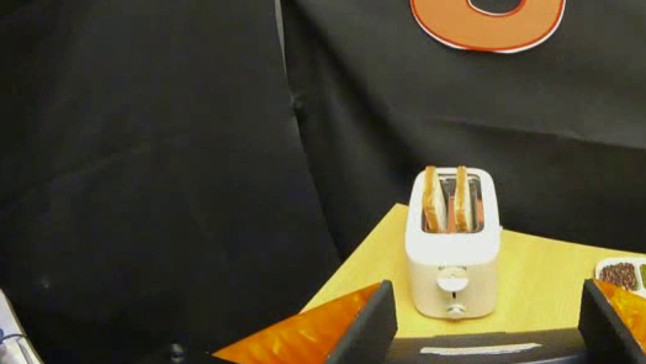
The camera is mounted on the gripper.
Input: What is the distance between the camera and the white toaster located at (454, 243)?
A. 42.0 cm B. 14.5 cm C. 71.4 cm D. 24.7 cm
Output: A.
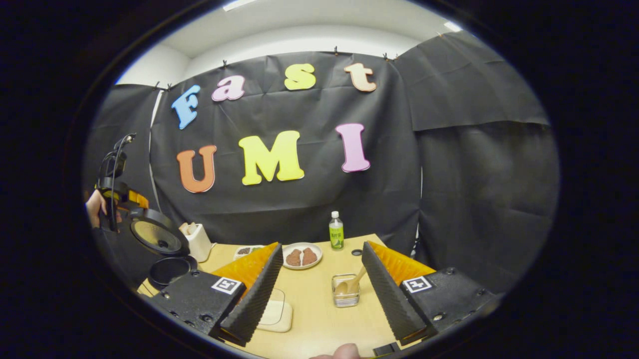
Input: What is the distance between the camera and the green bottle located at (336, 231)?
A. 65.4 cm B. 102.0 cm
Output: A.
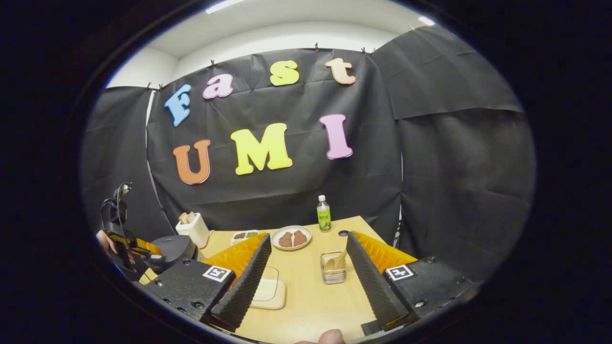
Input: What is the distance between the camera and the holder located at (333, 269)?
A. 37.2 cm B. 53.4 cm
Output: A.
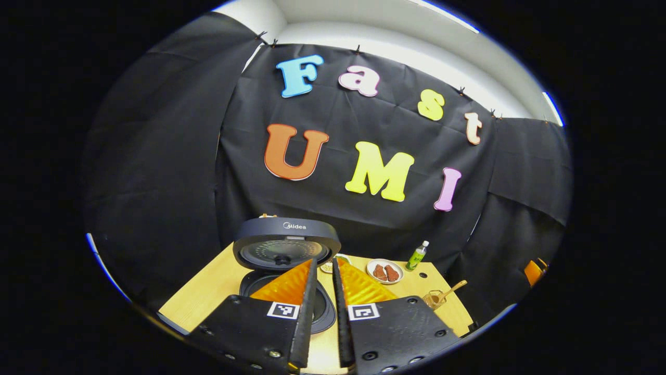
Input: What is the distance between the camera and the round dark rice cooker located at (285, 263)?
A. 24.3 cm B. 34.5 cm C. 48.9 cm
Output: B.
